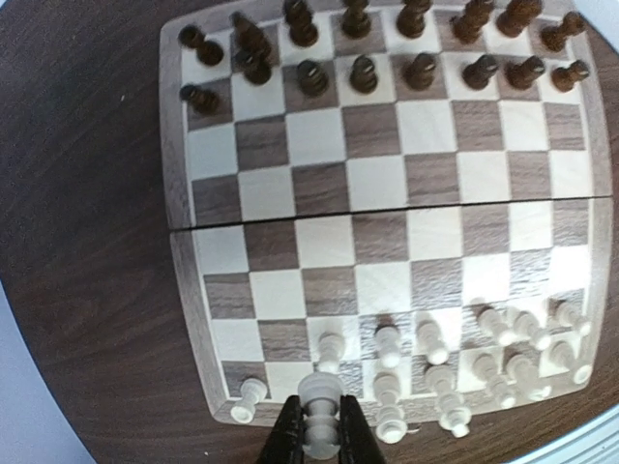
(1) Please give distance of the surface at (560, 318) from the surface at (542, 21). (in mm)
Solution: Approx. 190 millimeters
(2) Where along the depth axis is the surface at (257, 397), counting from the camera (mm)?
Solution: Approx. 189 millimeters
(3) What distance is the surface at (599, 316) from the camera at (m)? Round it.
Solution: Approx. 0.16 meters
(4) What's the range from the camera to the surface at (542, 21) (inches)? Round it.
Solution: Approx. 6 inches
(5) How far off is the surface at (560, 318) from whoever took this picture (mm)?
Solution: Approx. 163 millimeters
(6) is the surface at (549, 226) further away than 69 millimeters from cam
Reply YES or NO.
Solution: YES
